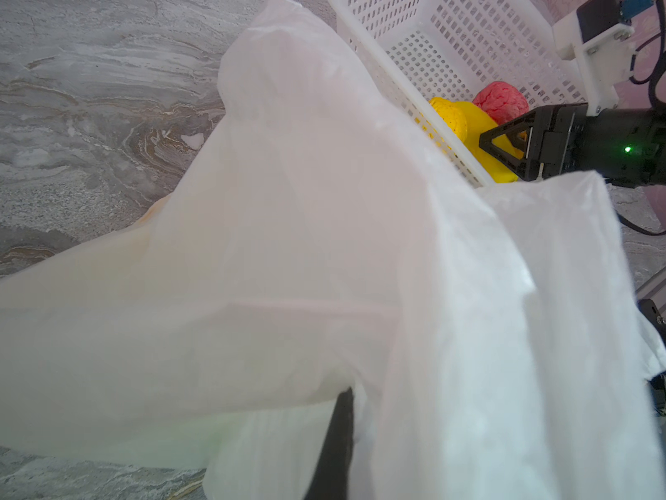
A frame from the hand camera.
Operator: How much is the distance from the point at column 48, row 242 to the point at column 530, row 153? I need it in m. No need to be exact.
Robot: It comes to 0.44 meters.
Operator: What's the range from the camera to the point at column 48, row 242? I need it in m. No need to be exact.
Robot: About 0.26 meters from the camera.
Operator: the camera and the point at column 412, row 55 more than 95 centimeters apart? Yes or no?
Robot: no
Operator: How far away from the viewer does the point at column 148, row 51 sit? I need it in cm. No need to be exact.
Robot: About 32 centimeters from the camera.
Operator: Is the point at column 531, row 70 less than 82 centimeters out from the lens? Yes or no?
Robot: yes
